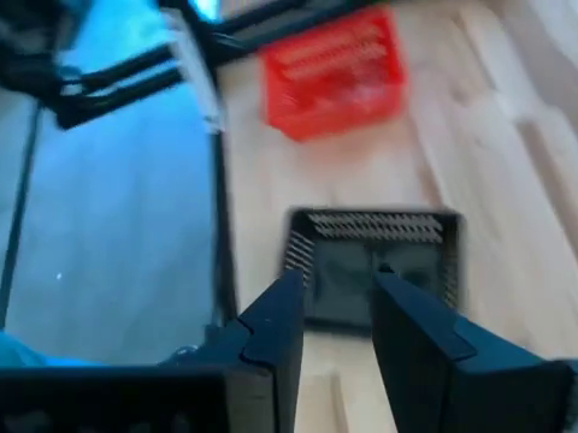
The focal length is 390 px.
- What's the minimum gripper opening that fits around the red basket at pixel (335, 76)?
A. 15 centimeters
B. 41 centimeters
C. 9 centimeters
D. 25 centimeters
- A
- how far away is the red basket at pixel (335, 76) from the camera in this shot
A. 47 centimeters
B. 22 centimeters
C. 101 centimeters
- A
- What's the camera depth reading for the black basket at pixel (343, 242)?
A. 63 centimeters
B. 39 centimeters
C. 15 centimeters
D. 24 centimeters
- B
